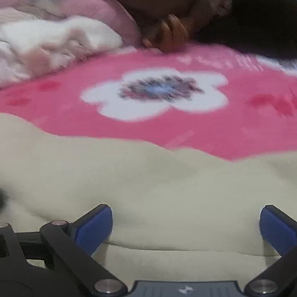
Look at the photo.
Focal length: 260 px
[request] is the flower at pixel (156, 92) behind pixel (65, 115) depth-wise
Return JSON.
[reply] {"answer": true}
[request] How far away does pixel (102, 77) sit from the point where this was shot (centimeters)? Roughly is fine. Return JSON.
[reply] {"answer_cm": 52}
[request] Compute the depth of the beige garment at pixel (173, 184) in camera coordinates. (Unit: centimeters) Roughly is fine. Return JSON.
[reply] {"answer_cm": 18}
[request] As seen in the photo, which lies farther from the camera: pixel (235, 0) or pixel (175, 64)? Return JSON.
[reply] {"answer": "pixel (235, 0)"}
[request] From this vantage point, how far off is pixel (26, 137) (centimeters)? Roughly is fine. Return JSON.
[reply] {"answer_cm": 23}
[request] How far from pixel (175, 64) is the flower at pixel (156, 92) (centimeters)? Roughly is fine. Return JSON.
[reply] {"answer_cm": 18}
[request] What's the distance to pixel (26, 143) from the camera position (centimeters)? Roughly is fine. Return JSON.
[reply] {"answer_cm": 22}
